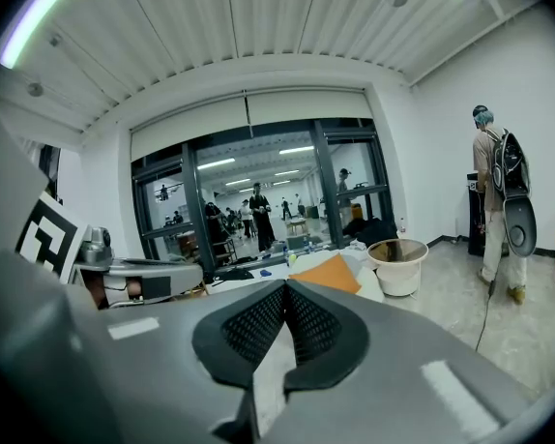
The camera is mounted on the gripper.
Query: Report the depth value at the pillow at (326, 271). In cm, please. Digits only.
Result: 116.9
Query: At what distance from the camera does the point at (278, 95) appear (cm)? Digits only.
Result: 144.8
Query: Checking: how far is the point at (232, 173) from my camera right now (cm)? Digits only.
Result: 580.1
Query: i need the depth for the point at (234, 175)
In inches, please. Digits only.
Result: 229.3
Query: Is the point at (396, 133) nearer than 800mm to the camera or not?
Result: No.
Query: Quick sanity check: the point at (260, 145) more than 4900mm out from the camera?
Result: No.
